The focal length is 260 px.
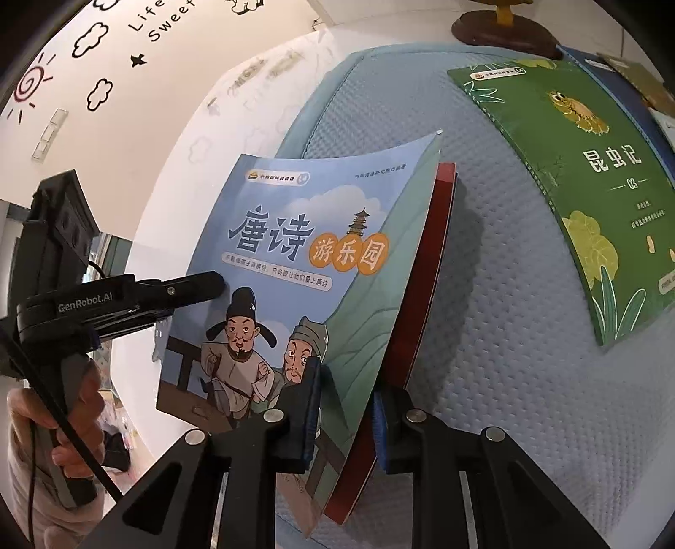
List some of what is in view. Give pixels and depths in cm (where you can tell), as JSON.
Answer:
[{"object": "green book", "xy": [591, 186]}, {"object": "pale blue mat", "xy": [485, 295], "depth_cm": 12.0}, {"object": "red book", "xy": [426, 270], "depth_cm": 12.8}, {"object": "thin blue picture book", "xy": [295, 253], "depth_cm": 16.0}]

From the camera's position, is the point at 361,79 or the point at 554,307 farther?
the point at 361,79

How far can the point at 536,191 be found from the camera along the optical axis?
11.0cm

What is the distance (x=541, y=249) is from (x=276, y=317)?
0.527 ft

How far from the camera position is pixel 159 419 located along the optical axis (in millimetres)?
267

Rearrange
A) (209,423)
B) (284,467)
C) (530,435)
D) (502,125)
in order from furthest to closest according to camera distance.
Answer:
(209,423) > (502,125) > (530,435) > (284,467)

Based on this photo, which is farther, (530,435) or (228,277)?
(228,277)

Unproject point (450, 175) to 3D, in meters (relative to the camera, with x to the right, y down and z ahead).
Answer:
(0.067, -0.073, 0.133)

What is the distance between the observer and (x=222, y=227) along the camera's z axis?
0.190 metres

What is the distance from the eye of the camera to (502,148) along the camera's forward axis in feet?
0.401

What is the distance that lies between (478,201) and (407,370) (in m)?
0.104

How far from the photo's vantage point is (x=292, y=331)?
15.0 centimetres

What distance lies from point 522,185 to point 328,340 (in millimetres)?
146

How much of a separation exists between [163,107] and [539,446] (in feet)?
5.070

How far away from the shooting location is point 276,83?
0.281m

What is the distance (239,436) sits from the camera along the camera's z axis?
71 millimetres

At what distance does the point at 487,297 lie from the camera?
0.392 feet

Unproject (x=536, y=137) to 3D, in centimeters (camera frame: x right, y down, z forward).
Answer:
(12.8, -10.4, 10.8)
